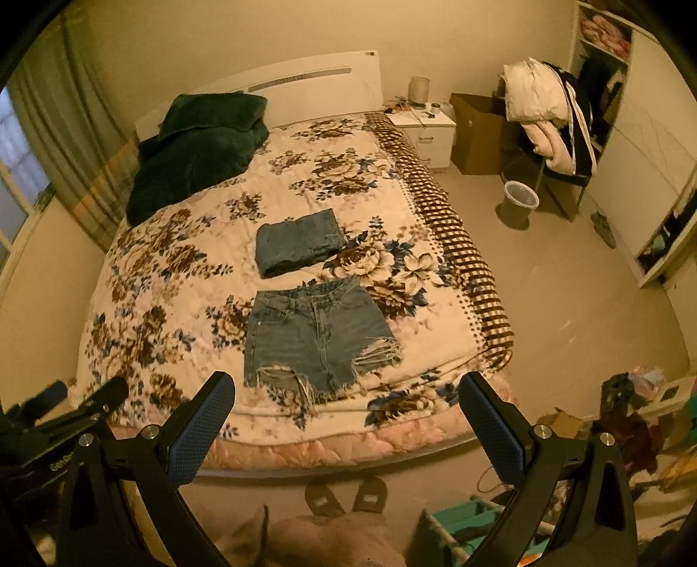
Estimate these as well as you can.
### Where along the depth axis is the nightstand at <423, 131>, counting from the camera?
5.0 ft

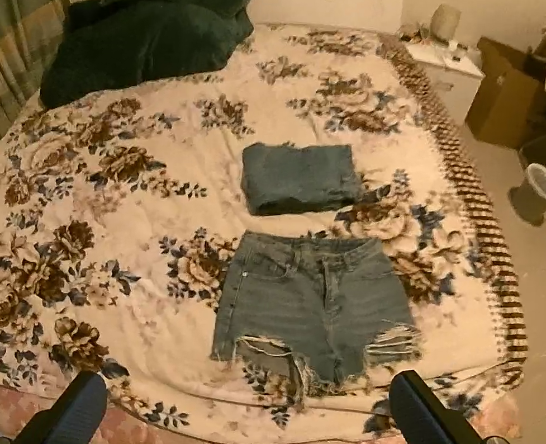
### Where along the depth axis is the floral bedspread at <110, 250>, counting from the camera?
2.5 ft

